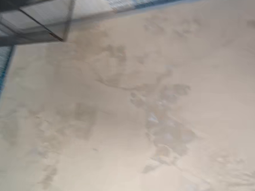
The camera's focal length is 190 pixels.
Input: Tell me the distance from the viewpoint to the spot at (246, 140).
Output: 28.3 centimeters
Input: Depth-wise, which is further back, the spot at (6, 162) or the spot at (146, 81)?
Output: the spot at (6, 162)
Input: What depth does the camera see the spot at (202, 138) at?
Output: 31.6 centimeters
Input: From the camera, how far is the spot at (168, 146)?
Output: 34.1 centimeters
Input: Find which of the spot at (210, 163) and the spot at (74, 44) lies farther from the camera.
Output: the spot at (74, 44)
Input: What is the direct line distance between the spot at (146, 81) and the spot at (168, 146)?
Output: 13.6 centimeters
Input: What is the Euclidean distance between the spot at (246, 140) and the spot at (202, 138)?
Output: 6.6 centimeters
